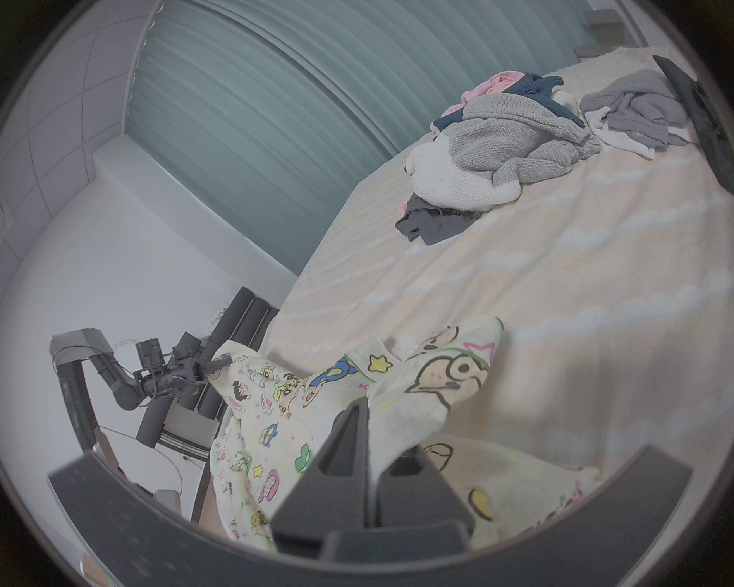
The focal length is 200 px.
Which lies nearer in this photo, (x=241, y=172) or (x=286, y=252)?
(x=241, y=172)

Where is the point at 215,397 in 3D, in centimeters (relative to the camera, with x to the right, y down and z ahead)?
(-123.4, 84.6, 127.4)

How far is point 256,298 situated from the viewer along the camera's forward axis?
73.11 inches

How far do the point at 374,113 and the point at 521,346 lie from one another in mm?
1328

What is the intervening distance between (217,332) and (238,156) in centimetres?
147.5

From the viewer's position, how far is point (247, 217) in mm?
1682

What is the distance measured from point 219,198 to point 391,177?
1772mm

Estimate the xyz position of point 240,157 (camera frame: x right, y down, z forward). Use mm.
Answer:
(-1001, -1077, 1237)

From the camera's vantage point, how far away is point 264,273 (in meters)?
1.97

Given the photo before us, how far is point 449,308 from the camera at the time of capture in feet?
0.60

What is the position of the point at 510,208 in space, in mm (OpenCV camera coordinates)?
(168, -99, 194)

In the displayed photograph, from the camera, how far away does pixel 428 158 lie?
0.807 ft

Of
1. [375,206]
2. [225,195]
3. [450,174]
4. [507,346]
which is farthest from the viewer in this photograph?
[225,195]

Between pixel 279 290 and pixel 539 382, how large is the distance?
2.24 m

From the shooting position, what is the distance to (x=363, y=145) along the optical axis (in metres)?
1.09

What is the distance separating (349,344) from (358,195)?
32.78 inches

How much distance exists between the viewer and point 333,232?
78.1cm

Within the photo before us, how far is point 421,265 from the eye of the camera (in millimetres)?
258

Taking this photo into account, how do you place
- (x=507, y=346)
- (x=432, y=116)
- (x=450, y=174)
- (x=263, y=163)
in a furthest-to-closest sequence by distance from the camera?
1. (x=263, y=163)
2. (x=432, y=116)
3. (x=450, y=174)
4. (x=507, y=346)

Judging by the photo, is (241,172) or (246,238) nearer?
(241,172)

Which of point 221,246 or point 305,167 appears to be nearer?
point 305,167

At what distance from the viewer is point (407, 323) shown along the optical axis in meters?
0.21

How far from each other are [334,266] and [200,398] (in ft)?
5.63
